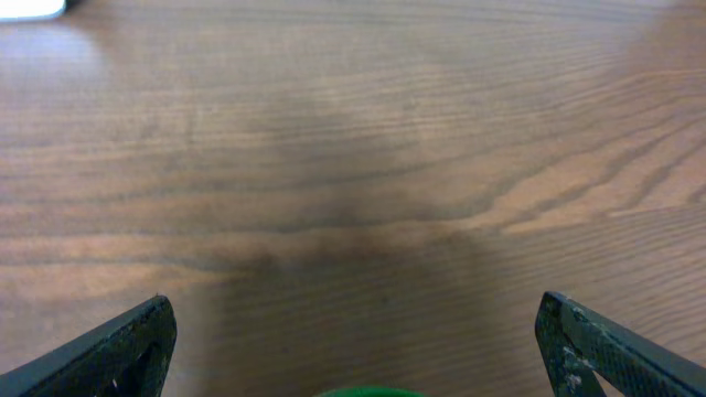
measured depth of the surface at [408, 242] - 19.7 cm
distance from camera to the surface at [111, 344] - 7.5 cm
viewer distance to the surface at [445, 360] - 16.8 cm
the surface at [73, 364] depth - 6.5 cm
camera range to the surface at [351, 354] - 16.4 cm
